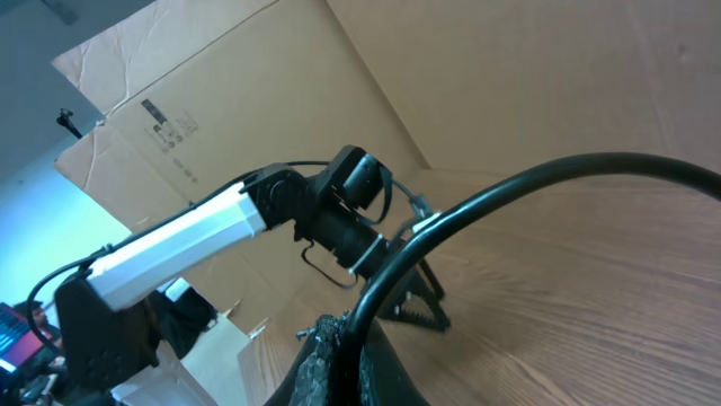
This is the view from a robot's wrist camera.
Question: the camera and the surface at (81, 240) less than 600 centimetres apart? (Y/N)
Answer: Y.

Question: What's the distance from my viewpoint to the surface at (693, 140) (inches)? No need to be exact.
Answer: That's 20 inches.

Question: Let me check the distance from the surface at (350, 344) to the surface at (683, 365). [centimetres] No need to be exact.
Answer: 52 centimetres or so.

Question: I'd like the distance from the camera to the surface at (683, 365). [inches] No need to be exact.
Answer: 16 inches from the camera.

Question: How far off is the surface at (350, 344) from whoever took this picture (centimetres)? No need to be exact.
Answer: The camera is 8 centimetres from the surface at (350, 344).

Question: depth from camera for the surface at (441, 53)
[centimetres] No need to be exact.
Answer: It's 78 centimetres away.

